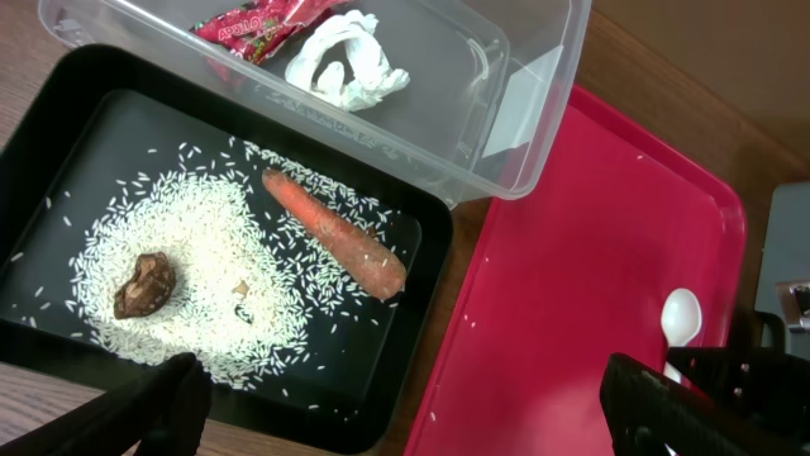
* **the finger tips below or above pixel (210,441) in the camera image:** above
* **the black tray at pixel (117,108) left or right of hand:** left
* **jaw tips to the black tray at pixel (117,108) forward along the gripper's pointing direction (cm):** 21.6
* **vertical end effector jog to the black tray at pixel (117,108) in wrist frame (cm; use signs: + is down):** -2.4
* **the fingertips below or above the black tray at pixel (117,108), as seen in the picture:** below
